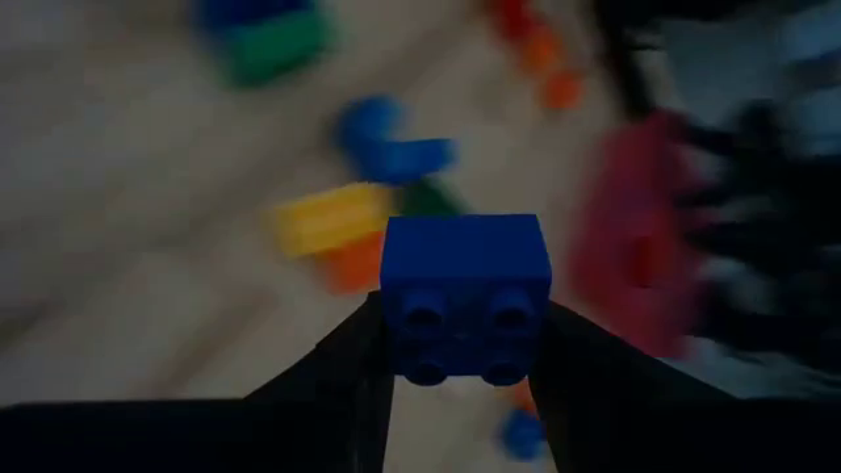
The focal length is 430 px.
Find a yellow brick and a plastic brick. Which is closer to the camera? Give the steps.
Yellow brick: at (325, 221), depth: about 25.2 cm
Plastic brick: at (465, 271), depth: about 8.0 cm
Comparison: 8.0 < 25.2
Answer: plastic brick
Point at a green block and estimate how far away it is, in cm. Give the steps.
Location: (425, 199)
Edge pixels: (398, 197), (452, 197)
Size in the image = 452 - 398 = 54 px
Physical size: about 4.0 cm
Depth = focal length * physical size / size in the image = 430 * 4.0 / 54 = 31.9 cm
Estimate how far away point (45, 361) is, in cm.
18.2
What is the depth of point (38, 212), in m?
0.185
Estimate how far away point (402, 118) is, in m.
0.324
